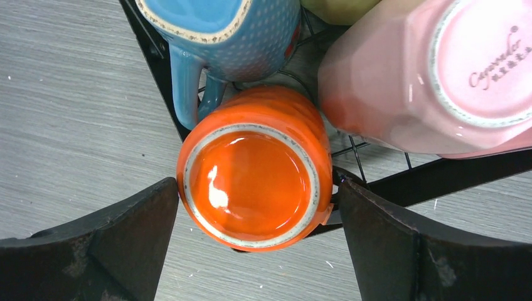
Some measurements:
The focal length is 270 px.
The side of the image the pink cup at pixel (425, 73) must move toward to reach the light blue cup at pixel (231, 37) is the left.
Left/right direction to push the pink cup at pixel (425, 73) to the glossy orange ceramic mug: left.
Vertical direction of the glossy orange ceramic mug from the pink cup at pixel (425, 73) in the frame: down
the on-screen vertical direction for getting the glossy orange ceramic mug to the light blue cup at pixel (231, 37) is up
